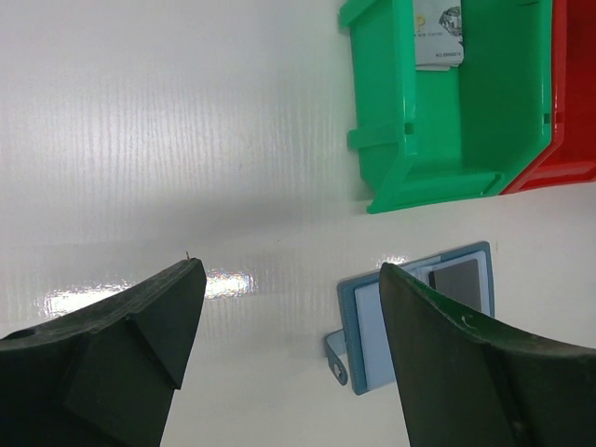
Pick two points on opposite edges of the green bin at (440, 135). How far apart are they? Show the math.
Actual size ~ 13.1 cm
Opposite edges: (357, 106), (550, 106)
Apparent size = 550 - 357 = 193 px
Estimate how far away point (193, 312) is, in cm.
13.5
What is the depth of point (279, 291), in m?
0.28
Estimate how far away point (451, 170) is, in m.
0.30
